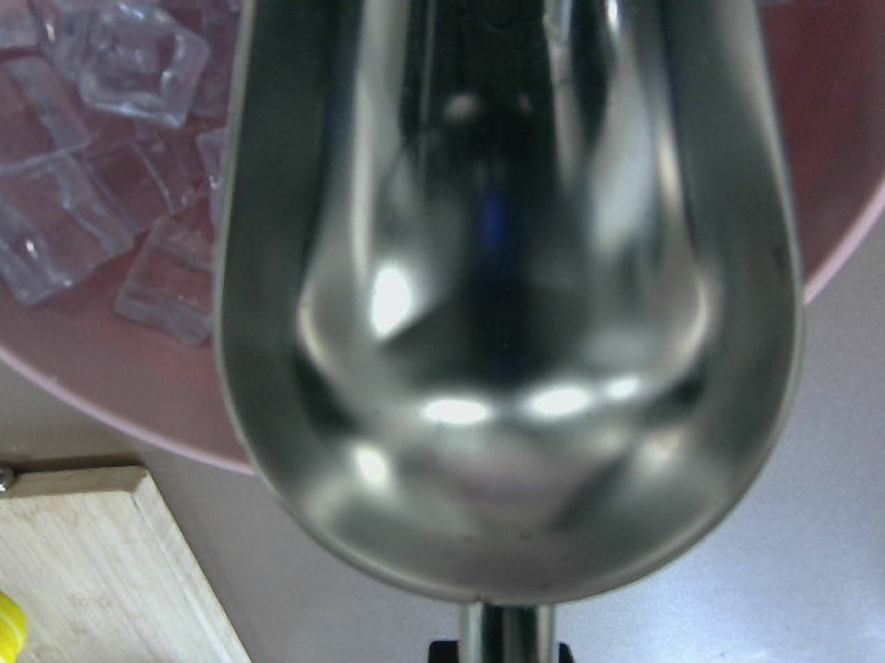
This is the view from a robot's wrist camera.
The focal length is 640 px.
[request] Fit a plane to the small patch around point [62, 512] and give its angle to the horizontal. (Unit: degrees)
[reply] 1
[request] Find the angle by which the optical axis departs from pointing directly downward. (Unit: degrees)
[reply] 32
